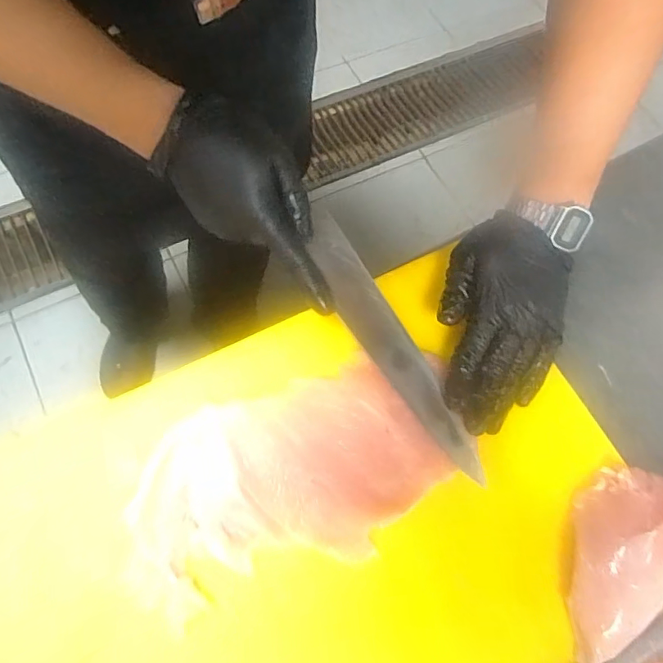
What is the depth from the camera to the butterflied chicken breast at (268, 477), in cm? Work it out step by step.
Opposite edges: (125, 576), (440, 450)
True span parallel to the image plane: about 22.5 cm
Apparent span = sqrt((440 - 125)^2 + (576 - 450)^2) = 339 px
Focal length: about 490 px
Depth = focal length * true span / apparent span = 490 * 22.5 / 339 = 32.5 cm
